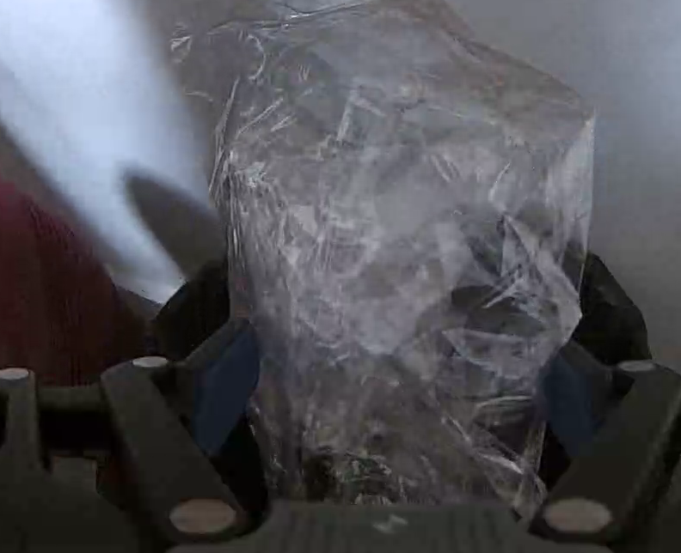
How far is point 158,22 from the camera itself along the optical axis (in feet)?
1.10

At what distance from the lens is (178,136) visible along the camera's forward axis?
0.43 m

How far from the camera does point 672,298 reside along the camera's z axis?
1.113 ft

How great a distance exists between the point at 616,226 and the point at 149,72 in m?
0.30

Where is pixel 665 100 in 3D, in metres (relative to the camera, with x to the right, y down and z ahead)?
(0.133, -0.069, 0.231)

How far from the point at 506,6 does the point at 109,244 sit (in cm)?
60.2

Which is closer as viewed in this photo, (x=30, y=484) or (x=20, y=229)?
(x=30, y=484)

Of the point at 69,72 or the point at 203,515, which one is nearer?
the point at 203,515

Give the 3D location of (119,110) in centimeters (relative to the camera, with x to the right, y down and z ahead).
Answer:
(-16.4, -11.8, 44.3)

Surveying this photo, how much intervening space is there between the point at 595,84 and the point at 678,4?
55mm

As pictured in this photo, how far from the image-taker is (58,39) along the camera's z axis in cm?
40.1

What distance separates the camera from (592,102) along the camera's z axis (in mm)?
252

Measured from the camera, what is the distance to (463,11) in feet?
0.79

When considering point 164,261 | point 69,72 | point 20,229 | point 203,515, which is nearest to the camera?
point 203,515

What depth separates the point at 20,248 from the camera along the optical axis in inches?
13.35

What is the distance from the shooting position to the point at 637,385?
0.285ft

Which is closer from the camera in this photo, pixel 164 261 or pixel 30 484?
pixel 30 484

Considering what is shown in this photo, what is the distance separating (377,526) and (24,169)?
0.73 meters

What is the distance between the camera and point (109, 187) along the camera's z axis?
0.58 metres

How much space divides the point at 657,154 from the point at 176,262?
0.51 m

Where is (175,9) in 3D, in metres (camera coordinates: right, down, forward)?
(-0.092, -0.141, 0.318)

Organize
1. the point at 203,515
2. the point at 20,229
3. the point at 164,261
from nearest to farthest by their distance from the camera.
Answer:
the point at 203,515, the point at 20,229, the point at 164,261

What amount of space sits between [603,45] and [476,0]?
0.05m
